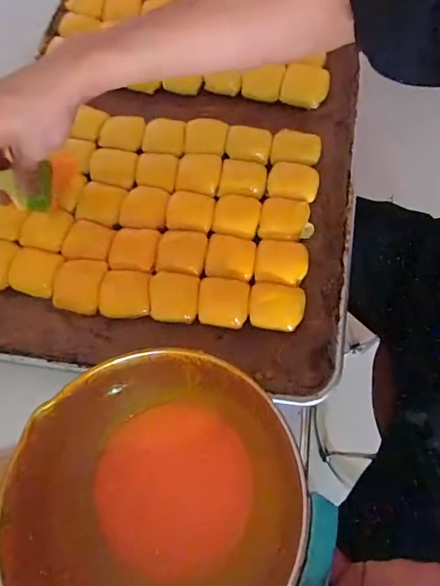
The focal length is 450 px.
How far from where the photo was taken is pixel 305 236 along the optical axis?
0.481 meters

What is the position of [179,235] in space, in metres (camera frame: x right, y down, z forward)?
(-0.042, -0.065, 0.477)

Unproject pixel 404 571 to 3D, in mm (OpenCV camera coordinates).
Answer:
(112, 166, 279)

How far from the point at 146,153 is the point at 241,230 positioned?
0.479 feet

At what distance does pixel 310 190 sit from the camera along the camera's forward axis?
47.8 cm

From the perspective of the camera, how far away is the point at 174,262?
0.467 m

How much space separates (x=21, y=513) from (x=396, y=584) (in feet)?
0.739

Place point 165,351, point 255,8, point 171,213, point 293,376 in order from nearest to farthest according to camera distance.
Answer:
point 165,351 → point 255,8 → point 293,376 → point 171,213

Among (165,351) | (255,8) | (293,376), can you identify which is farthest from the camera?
(293,376)

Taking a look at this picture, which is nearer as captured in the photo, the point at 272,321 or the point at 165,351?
the point at 165,351

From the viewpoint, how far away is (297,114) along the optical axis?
53.2cm

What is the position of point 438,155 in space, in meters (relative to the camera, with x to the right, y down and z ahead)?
(0.250, -0.160, 0.490)

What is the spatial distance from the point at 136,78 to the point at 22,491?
31.1 cm

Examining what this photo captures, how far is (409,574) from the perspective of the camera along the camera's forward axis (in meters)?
0.277

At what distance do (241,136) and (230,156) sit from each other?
0.031 metres

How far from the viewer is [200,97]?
537 mm

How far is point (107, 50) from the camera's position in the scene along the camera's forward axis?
0.342 m

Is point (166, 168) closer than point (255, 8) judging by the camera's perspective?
No

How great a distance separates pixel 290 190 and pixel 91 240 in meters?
0.219

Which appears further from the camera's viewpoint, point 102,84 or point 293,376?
point 293,376

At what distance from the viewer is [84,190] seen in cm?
49.9

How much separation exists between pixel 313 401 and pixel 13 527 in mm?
243

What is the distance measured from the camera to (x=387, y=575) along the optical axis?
0.276 metres
